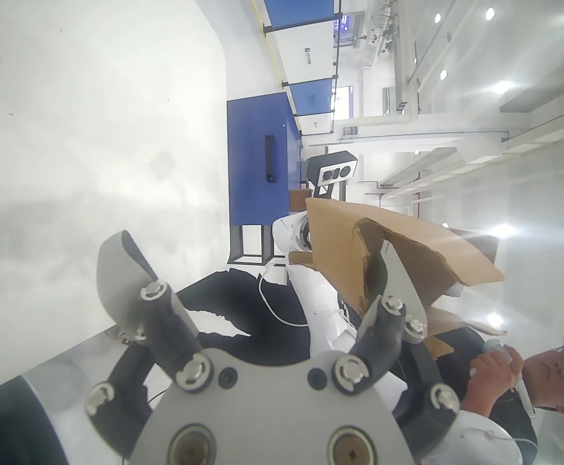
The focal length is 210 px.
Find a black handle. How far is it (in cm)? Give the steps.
Position in the image: (269, 139)
Edges: (269, 134), (270, 182)
Size in pixels = sqrt((270 - 269)**2 + (182 - 134)**2) = 48 px
Actual size ~ 14.3 cm
Depth = focal length * actual size / size in pixels = 210 * 14.3 / 48 = 62.6 cm
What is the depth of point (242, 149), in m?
0.649
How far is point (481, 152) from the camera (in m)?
4.376
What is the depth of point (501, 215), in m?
3.926
